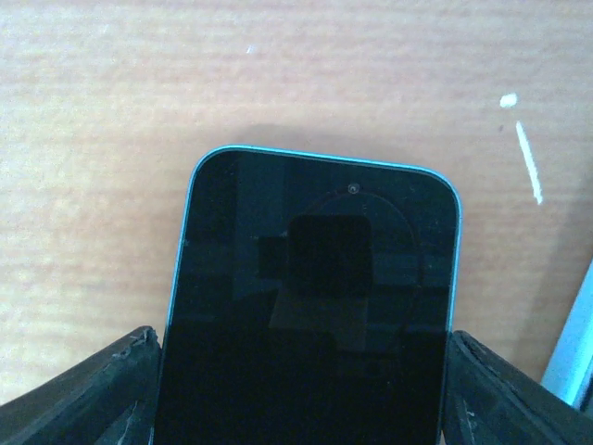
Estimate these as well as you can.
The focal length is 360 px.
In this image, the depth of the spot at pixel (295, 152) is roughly 9.4 cm.
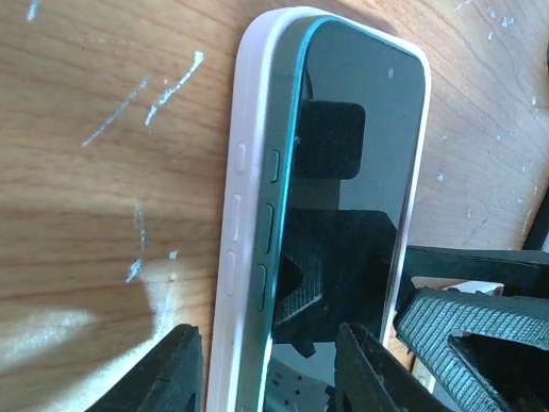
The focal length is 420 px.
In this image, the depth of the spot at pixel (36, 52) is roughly 6.8 cm.
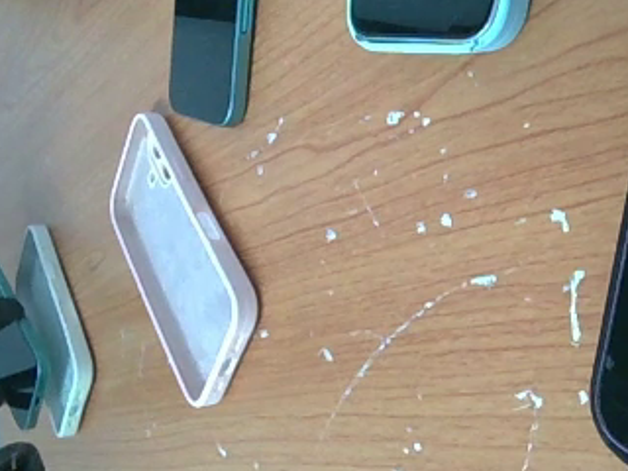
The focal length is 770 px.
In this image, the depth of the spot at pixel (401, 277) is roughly 26.1 cm.
